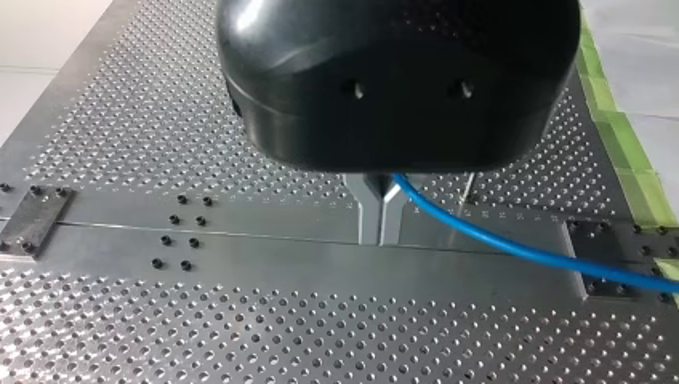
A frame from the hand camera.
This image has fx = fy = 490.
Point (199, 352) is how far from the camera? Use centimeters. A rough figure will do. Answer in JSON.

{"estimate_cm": 45}

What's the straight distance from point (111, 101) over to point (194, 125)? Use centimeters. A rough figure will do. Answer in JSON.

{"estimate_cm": 13}

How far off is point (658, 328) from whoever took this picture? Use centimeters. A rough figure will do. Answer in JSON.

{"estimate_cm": 48}

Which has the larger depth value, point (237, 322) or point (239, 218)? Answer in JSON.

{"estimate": "point (239, 218)"}

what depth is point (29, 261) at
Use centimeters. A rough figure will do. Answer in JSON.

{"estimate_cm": 51}

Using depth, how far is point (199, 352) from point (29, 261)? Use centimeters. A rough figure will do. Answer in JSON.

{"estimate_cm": 22}

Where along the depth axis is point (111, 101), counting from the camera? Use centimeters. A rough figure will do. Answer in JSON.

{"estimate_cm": 69}

